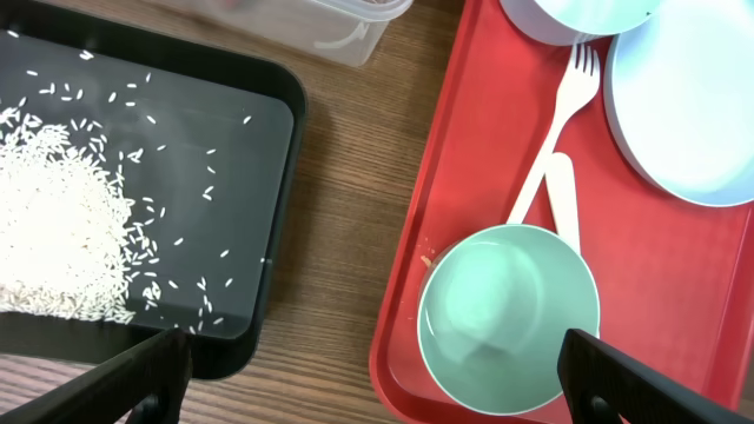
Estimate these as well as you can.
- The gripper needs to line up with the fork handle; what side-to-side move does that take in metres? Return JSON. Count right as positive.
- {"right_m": 0.106}
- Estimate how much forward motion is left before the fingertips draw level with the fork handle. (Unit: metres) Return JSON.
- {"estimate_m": 0.183}
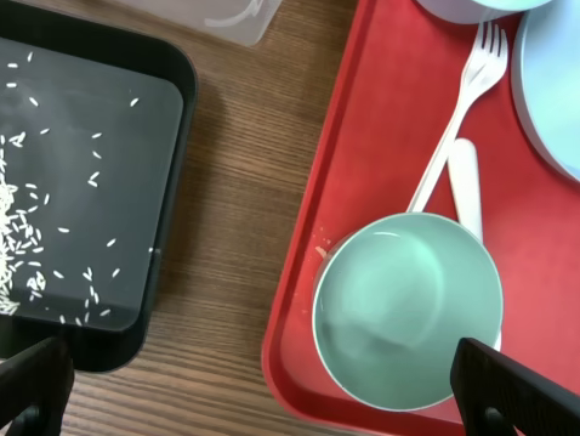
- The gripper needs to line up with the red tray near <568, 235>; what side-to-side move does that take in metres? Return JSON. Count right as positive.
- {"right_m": 0.233}
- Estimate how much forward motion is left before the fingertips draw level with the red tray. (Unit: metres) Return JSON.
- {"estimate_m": 0.193}
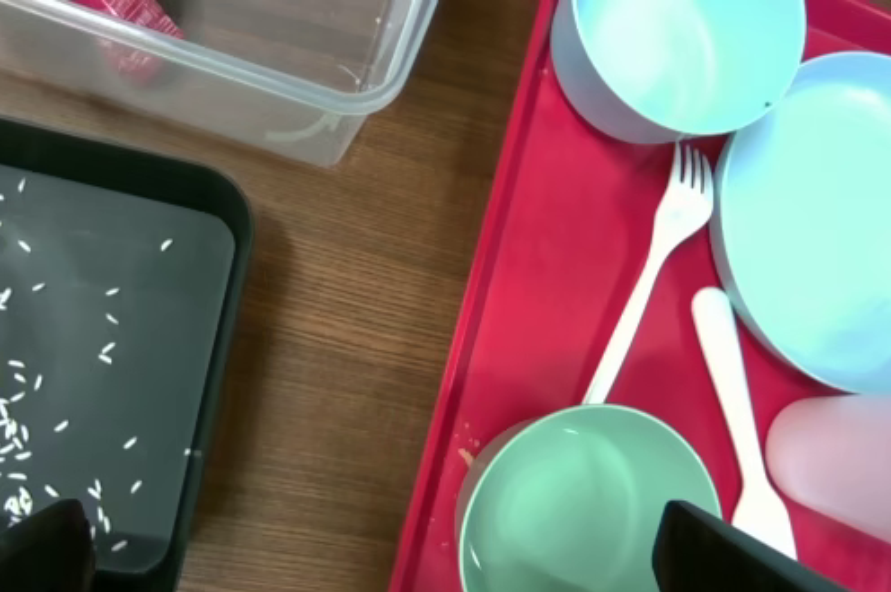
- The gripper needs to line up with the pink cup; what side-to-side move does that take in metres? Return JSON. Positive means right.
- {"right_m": 0.213}
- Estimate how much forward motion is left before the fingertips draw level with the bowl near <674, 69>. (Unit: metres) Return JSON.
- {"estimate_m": 0.269}
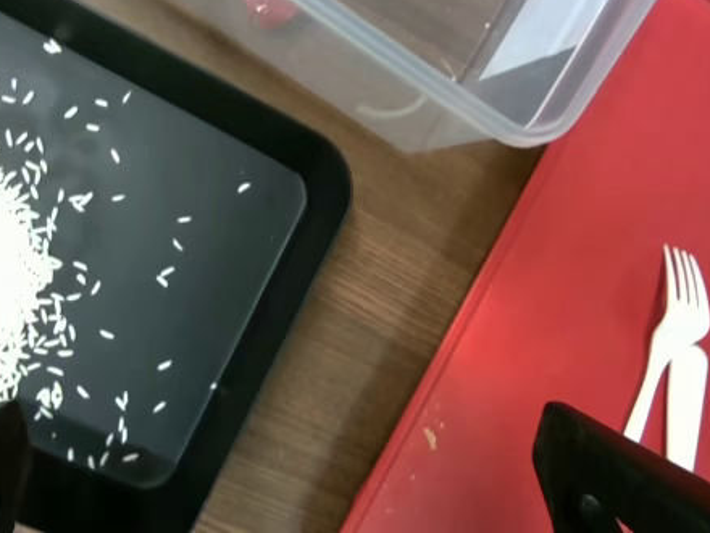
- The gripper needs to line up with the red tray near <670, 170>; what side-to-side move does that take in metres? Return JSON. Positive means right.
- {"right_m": 0.214}
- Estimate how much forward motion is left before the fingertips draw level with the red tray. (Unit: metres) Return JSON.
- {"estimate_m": 0.208}
